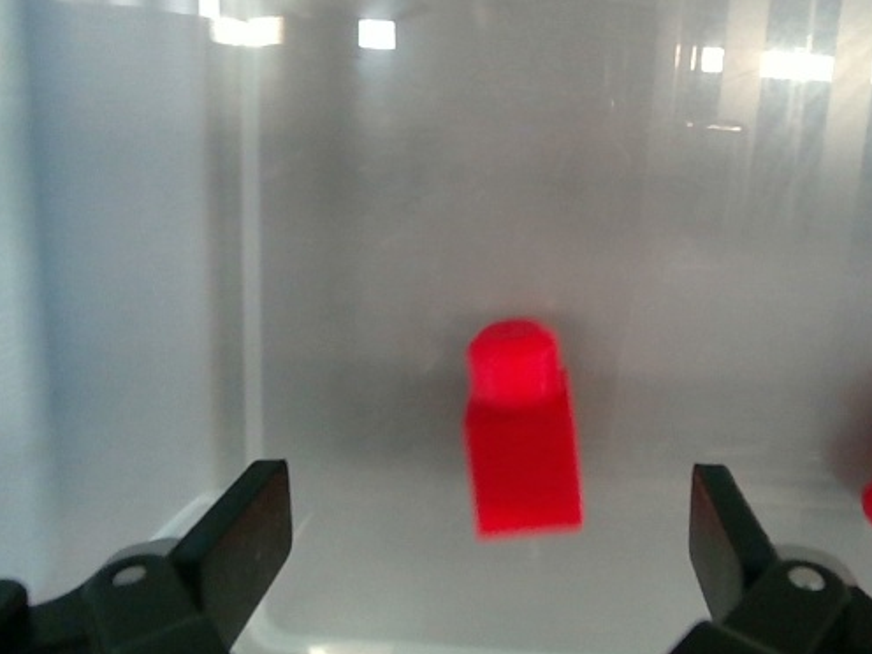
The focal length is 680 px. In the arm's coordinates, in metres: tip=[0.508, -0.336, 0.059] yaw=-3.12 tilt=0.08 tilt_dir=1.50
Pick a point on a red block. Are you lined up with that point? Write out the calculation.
Red block: at (524, 433)
Where the gripper would land: (495, 464)
Gap right in the image ≈ 0.008 m
Gap up in the image ≈ 0.008 m
Image right, in the arm's axes = (cos(yaw), sin(yaw)) = (cos(-3.12), sin(-3.12)) = (-1.000, -0.022)
Image up, in the arm's axes = (-sin(yaw), cos(yaw)) = (0.022, -1.000)
Move = gap right * image right + gap up * image up = 0.008 * (-1.000, -0.022) + 0.008 * (0.022, -1.000) = (-0.008, -0.008) m
Goal = tip + move = (0.508, -0.336) + (-0.008, -0.008) = (0.500, -0.344) m
Distance to move = sqrt((-0.008)^2 + (-0.008)^2) = 0.011 m
Lined up (within 0.02 m)? 0.011 < 0.02, so yes
